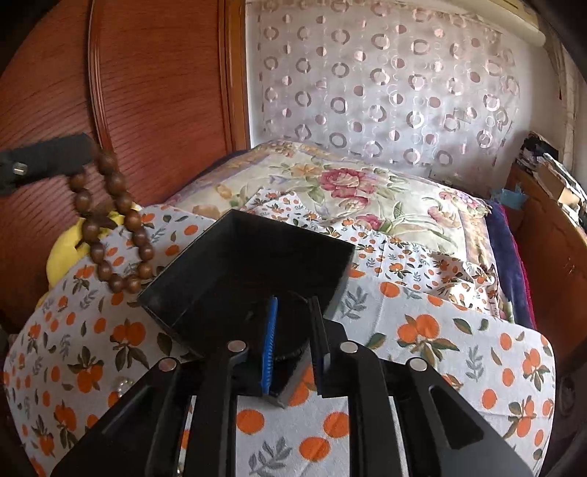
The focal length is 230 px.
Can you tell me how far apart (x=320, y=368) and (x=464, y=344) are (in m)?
0.181

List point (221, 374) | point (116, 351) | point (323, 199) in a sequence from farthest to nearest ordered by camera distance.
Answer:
point (323, 199) > point (116, 351) > point (221, 374)

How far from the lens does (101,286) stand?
210 mm

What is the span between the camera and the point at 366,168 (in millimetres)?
1087

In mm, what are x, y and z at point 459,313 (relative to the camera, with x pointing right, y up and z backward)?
(171, -67, -178)

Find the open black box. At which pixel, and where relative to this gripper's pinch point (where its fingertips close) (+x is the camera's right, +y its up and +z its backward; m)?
[294,264], offset (0.000, 0.021, -0.077)

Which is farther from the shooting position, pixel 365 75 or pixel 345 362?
pixel 365 75

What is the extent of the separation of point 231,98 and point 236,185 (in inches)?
23.93

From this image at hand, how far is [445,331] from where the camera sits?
0.167 metres

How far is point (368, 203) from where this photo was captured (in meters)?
0.845

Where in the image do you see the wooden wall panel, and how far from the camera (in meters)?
(147,92), 0.587 meters

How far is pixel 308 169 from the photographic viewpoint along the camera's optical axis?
107.2 cm

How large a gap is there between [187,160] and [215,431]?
1.120 m

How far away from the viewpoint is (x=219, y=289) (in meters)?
0.209

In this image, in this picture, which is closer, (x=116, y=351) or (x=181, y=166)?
(x=116, y=351)

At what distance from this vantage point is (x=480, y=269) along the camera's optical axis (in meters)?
0.500

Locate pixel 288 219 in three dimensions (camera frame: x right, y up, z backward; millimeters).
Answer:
(-13, 82, -667)

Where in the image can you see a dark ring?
(292,357)

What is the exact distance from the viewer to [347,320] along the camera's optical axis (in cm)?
18.7

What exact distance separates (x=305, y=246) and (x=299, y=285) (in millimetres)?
38
